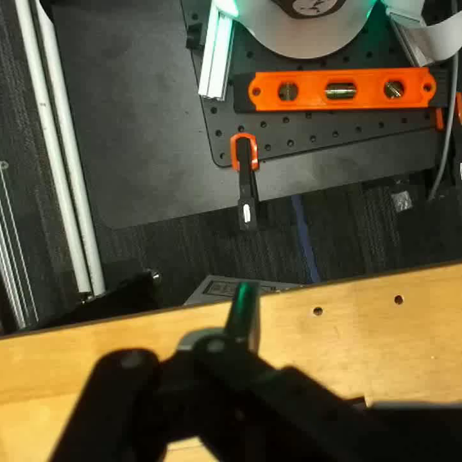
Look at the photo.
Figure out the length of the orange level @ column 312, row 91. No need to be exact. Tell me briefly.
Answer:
At full length, the orange level @ column 312, row 91 measures close to 204 millimeters.
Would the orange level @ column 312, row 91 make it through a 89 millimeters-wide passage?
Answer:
yep
